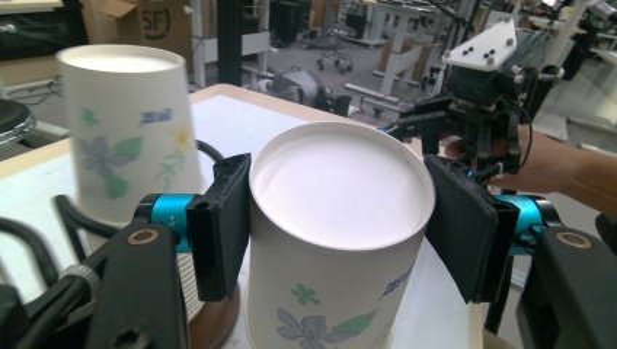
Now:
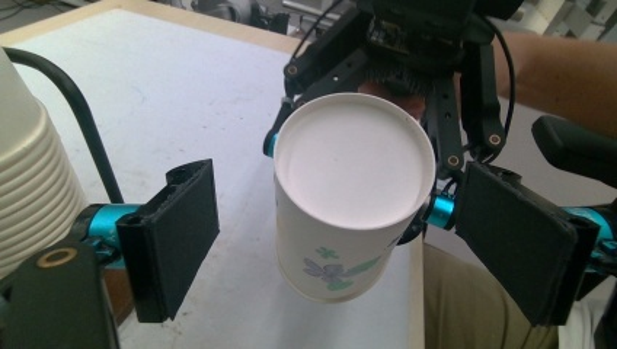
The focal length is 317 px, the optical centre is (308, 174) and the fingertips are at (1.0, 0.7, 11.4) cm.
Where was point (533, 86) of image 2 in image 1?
[599, 189]
